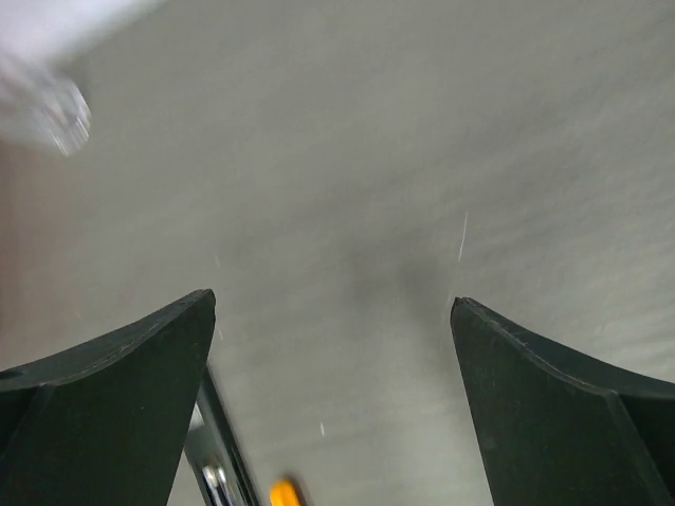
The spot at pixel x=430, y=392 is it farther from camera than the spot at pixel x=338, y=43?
no
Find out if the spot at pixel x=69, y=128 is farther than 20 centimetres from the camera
yes
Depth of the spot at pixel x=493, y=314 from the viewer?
11.9 centimetres
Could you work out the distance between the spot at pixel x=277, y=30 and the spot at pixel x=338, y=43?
5.9 centimetres
